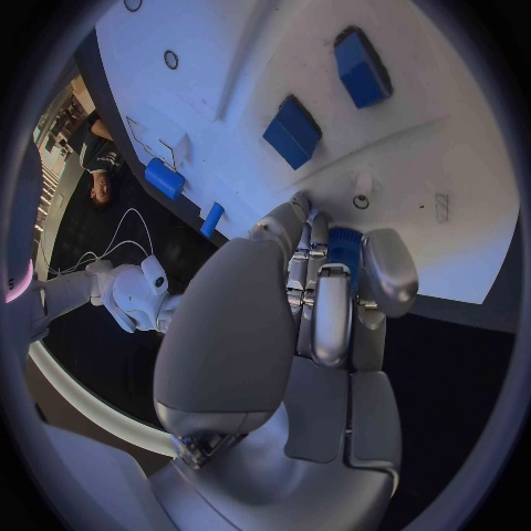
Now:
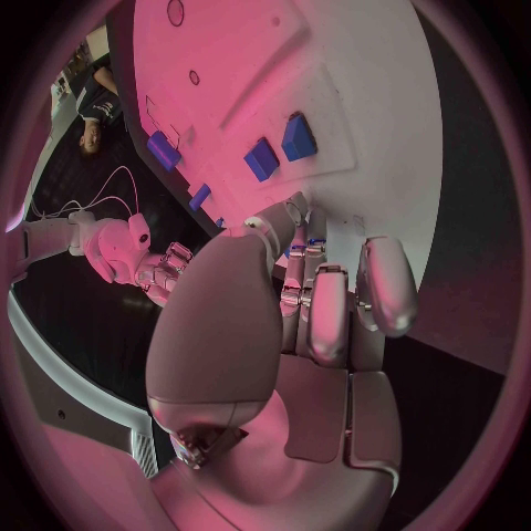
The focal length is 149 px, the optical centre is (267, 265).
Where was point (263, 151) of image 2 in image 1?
[294, 115]
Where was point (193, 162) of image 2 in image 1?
[197, 180]
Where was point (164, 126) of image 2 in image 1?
[156, 148]
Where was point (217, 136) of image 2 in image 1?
[218, 133]
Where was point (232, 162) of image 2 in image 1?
[245, 160]
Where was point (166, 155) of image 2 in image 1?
[167, 182]
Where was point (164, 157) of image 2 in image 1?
[165, 185]
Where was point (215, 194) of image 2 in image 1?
[229, 211]
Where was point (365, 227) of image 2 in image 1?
[451, 210]
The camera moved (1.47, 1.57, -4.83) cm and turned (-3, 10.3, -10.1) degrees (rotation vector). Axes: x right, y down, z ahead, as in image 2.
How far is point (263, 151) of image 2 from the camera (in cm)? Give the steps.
Same point in image 1: (294, 115)
Lens distortion: too large to triangulate
Depth ≈ 9.9 cm
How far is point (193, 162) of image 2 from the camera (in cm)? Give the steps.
Same point in image 1: (197, 180)
Lens distortion: too large to triangulate
Depth ≈ 20.8 cm
